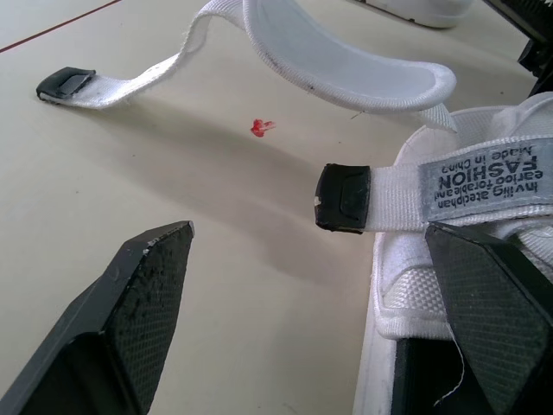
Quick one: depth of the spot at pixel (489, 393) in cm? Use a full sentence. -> The picture puts the spot at pixel (489, 393) at a depth of 6.8cm.
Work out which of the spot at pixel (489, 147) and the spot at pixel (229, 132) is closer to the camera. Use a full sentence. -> Of the spot at pixel (489, 147) and the spot at pixel (229, 132), the one in front from the camera's view is the spot at pixel (489, 147).
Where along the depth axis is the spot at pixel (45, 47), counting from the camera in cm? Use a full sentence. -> Looking through the camera, the spot at pixel (45, 47) is about 18.0cm away.
